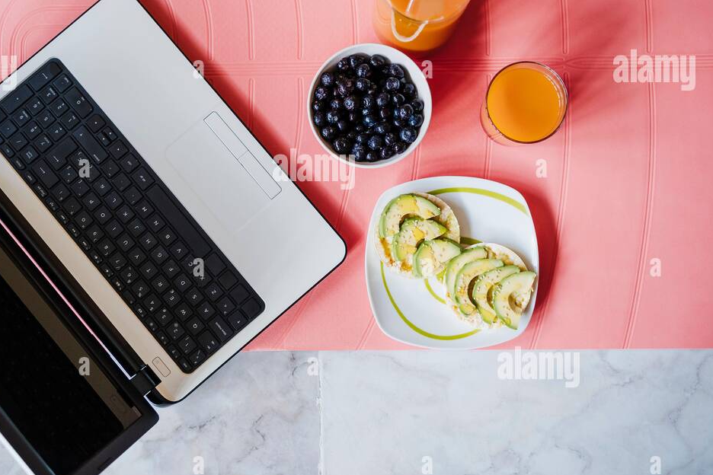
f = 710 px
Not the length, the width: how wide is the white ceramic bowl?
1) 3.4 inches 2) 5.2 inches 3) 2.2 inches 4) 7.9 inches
2)
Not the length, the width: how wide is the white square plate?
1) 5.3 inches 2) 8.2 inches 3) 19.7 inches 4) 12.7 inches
2)
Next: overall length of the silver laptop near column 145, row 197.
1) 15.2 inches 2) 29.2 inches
1)
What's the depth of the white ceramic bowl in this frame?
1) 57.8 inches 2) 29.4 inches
2)
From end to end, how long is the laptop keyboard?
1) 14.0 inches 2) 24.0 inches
1)
